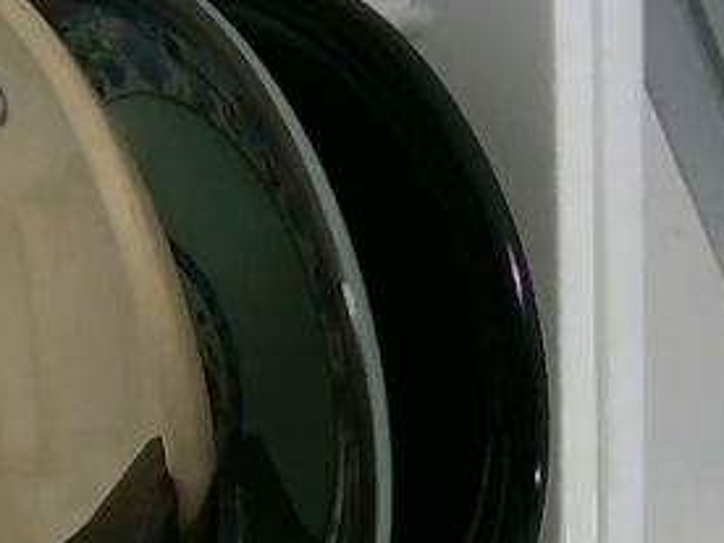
From where the camera stands, is the dark green plate @ (289, 302) or the cream plate @ (17, 318) closer?
Answer:
The dark green plate.
Find which of the spot at (24, 536) and the black plate @ (462, 344) lies farther from the camera.
Answer:
The spot at (24, 536).
Distance of the spot at (35, 22) from the lens (millimeters)? No need to be exact.
Answer:
~149mm.
how far is the cream plate @ (17, 318) from the spot at (24, 536) in real life
Give it in millimeters. No need to be exact.
Answer:
~43mm.
How far back from the lens is the spot at (59, 329) (millimeters)? No need to be exact.
Answer:
~169mm.
Which is at less depth: the spot at (497, 415) or the spot at (706, 90)?
Answer:
The spot at (497, 415).
depth from camera for the spot at (213, 72)
Give it in millimeters. No need to be exact.
Answer:
~154mm.
